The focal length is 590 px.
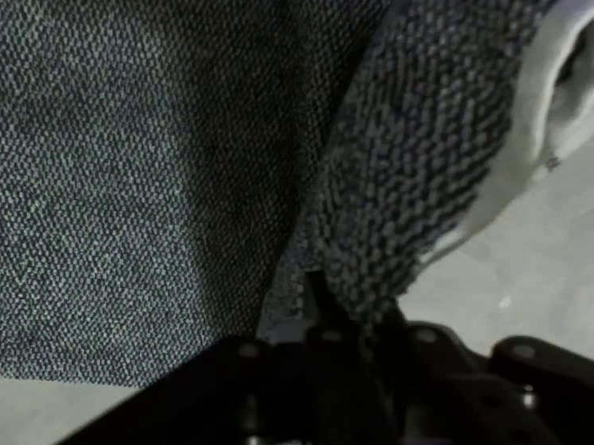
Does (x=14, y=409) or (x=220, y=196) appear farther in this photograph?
(x=14, y=409)

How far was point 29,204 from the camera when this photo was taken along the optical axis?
0.283m

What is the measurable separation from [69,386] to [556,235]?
316 mm

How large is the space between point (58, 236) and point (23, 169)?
3.9 centimetres

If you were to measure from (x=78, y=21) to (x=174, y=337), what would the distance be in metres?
0.173

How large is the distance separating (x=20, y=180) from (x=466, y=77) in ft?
0.738

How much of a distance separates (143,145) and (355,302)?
18.0cm

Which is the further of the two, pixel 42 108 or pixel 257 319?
pixel 257 319

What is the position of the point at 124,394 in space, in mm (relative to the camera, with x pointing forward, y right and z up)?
(353, -107, -107)

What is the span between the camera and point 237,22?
0.275 m

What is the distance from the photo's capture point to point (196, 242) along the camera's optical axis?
12.23 inches

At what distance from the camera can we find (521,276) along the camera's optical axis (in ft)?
1.272

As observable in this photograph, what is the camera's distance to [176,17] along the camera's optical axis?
0.268 meters

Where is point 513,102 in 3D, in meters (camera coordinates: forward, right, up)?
(0.127, 0.044, 0.025)

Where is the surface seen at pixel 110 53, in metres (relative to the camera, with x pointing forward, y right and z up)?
(0.265, -0.085, 0.078)

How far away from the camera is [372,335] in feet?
0.468

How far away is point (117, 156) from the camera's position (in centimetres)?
28.4

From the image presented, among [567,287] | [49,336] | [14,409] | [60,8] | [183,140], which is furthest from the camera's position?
[567,287]

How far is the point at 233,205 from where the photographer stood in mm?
309

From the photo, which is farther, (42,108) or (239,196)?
(239,196)

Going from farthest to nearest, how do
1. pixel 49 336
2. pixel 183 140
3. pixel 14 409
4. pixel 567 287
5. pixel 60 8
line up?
pixel 567 287, pixel 14 409, pixel 49 336, pixel 183 140, pixel 60 8

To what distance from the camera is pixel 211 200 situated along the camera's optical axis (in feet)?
0.998

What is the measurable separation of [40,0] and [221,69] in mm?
85
